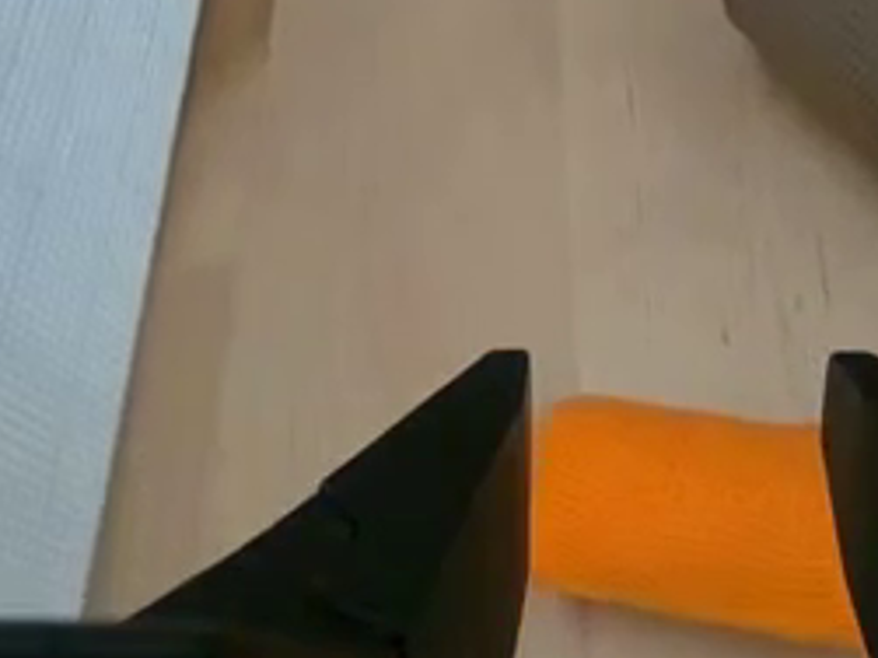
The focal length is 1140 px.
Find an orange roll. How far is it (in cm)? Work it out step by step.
Position in the image: (680, 505)
Opposite edges: (686, 619), (713, 414)
Span in pixels = √((713 − 686)² + (619 − 414)²) = 207 px
Real span ≈ 3.8 cm
Distance = focal length × real span / span in pixels = 1140 × 3.8 / 207 = 20.9 cm
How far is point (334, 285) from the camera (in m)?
0.306
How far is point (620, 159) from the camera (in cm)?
30.5
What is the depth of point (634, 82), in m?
0.320
